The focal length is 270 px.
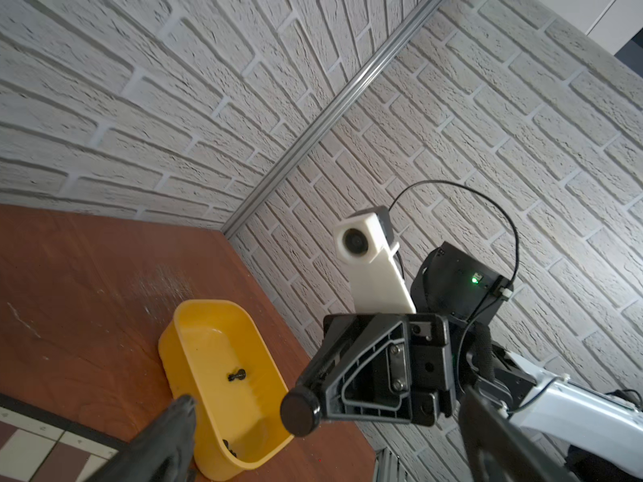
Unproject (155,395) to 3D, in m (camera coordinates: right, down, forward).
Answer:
(-0.227, 0.198, 0.370)

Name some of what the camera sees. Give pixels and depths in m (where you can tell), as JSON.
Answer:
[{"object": "green light", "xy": [475, 279], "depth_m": 0.235}, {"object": "thin black cable", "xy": [450, 182]}]

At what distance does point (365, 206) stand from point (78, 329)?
2.004 ft

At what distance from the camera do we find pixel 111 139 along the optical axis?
44.6 cm

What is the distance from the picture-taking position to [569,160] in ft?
1.93

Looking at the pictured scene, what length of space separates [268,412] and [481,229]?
1.950 feet

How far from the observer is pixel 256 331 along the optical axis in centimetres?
51.8

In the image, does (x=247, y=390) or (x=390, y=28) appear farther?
(x=390, y=28)

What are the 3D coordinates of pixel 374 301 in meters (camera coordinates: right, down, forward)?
(0.042, 0.046, 0.213)

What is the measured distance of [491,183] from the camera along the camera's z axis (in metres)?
0.64

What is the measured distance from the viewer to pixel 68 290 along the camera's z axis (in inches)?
14.97

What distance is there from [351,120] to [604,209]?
611 millimetres

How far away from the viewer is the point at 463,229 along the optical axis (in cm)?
65.5

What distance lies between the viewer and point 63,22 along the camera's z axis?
32.3 centimetres

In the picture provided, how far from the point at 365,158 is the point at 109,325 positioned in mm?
638

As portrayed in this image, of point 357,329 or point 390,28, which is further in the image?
point 390,28

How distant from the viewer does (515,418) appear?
0.27 meters

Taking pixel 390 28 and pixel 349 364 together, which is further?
pixel 390 28
